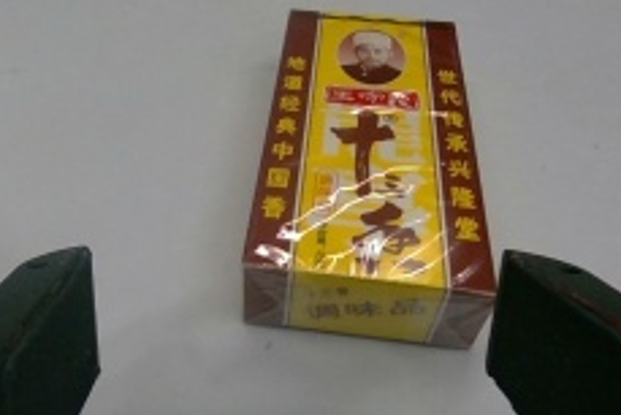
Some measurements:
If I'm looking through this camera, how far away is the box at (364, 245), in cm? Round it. 14 centimeters.
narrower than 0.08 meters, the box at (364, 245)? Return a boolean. True
